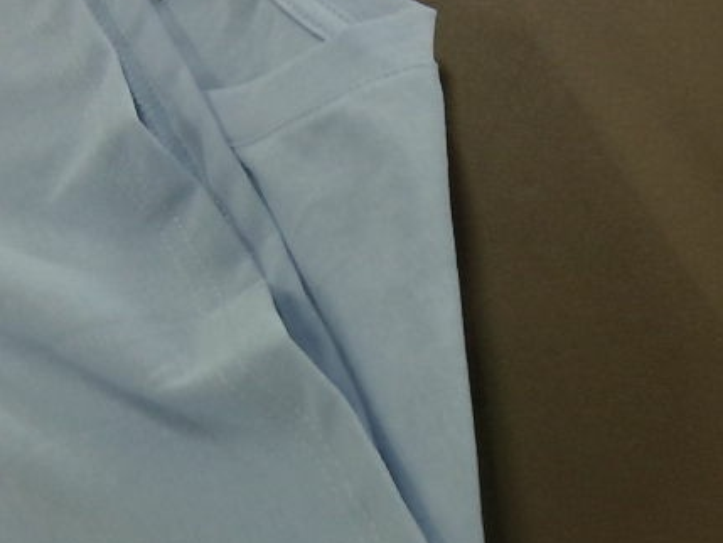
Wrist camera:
The distance between the camera and the spot at column 432, row 348 comes out to 21 cm.
In camera coordinates, the spot at column 309, row 343 has a depth of 22 cm.
The spot at column 317, row 321 sits 23 cm from the camera.
